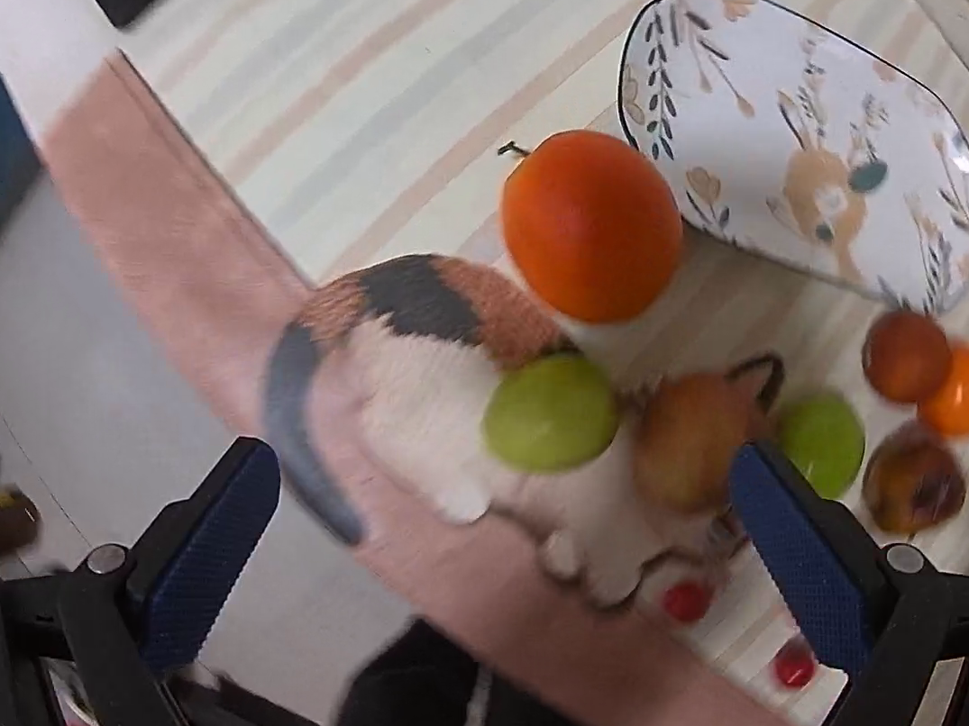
Hit the deer-patterned plate near (800, 149) from its right side, as seen in the image: would it move toward the picture's middle? Answer in JSON.

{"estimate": "yes"}

Which edge of the photo, right or left, is the deer-patterned plate near (800, 149) farther from? Answer in JSON.

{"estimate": "left"}

